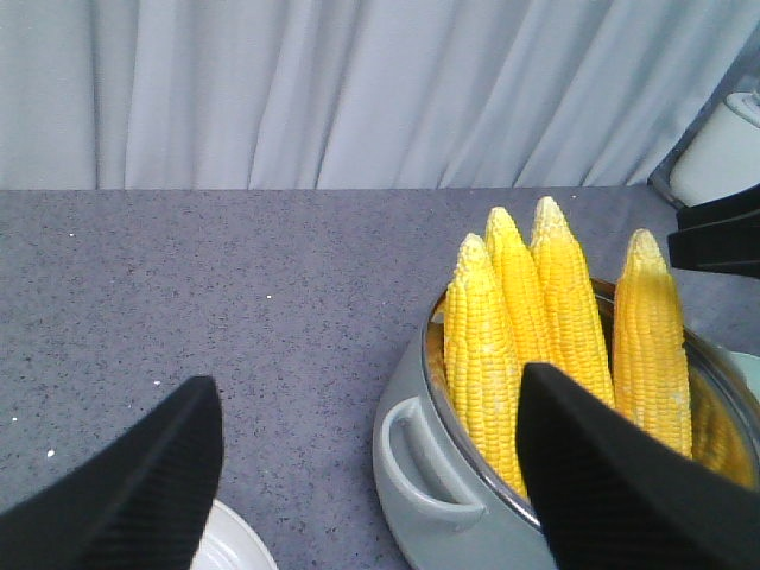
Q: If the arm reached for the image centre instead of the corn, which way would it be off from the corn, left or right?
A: left
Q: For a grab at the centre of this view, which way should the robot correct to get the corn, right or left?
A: right
